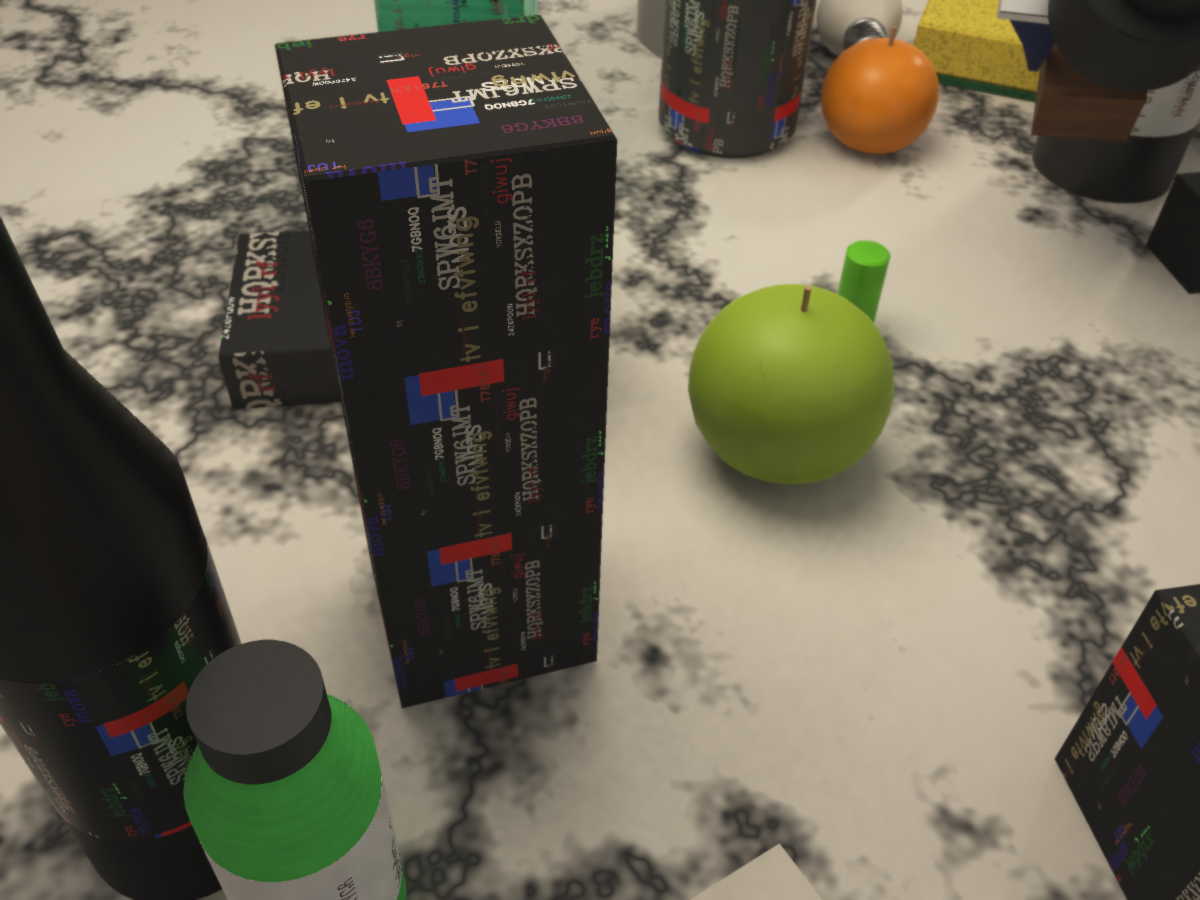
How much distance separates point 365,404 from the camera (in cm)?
28.2

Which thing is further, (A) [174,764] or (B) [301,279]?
(B) [301,279]

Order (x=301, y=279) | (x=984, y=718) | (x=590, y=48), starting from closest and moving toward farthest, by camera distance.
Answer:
(x=984, y=718) < (x=301, y=279) < (x=590, y=48)

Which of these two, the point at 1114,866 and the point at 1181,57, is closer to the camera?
the point at 1114,866

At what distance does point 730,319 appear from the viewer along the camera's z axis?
42.5cm

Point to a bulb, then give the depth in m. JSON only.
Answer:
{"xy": [856, 21], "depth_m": 0.678}

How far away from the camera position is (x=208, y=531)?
43.1cm

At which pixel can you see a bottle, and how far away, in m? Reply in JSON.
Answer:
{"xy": [286, 782], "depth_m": 0.256}

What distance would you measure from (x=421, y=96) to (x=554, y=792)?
0.215 m

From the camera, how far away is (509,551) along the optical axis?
1.107 ft

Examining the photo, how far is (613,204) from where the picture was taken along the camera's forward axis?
262 mm

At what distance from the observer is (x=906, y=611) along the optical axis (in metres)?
0.412

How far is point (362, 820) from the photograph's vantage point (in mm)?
274

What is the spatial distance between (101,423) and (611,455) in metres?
0.255

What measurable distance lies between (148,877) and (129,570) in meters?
0.124

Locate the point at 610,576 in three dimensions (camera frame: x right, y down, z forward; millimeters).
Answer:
(4, 47, 420)

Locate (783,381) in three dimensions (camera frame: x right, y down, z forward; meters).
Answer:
(0.066, -0.025, 0.405)

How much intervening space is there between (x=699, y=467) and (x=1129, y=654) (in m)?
0.185

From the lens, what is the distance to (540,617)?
14.37 inches
